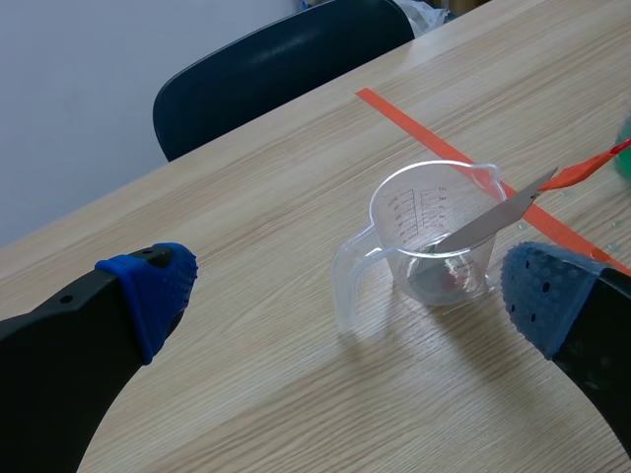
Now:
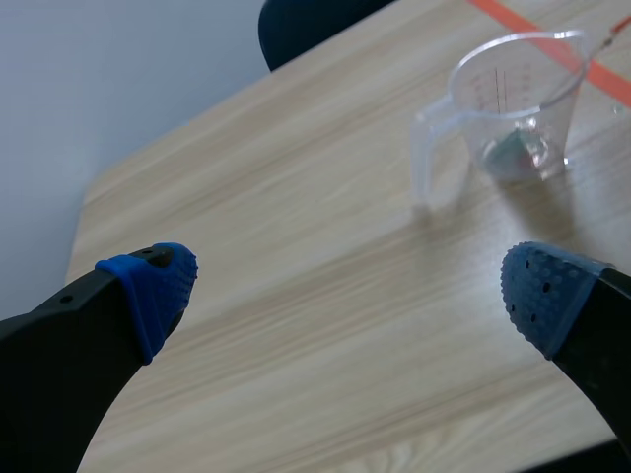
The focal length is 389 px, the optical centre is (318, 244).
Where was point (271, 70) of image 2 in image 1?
[169, 160]
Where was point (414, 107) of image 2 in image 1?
[328, 213]
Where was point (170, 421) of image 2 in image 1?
out of view
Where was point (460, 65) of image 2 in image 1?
[380, 187]
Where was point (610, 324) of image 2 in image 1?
on the gripper
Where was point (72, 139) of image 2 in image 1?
out of view
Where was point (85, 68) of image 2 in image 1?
out of view
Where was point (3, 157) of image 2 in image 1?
out of view
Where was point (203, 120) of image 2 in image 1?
[86, 216]
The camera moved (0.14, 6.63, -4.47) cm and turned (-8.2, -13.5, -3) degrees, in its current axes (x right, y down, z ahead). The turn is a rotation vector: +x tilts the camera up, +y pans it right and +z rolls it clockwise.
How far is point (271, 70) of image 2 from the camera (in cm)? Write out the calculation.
Same point in image 1: (169, 160)
Lens distortion: small
Corrected for the turn = (169, 160) rotated by (8.2, 13.5, 3) degrees = (269, 101)
Parallax in y = 101 - 70 = 31 px
Pixels from centre = 101 - 244 = -143 px
Depth = (focal length * move down - pixels from centre * move ahead) / parallax = (389 * 6.63 - (-143) * (-4.47)) / 31 = (2579.07 - 639.21) / 31 = 1939.86 / 31 = 62.6 cm
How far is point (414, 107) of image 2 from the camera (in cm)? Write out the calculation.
Same point in image 1: (328, 213)
Lens distortion: small
Corrected for the turn = (328, 213) rotated by (8.2, 13.5, 3) degrees = (427, 157)
Parallax in y = 157 - 107 = 50 px
Pixels from centre = 157 - 244 = -87 px
Depth = (focal length * move down - pixels from centre * move ahead) / parallax = (389 * 6.63 - (-87) * (-4.47)) / 50 = (2579.07 - 388.89) / 50 = 2190.18 / 50 = 43.8 cm
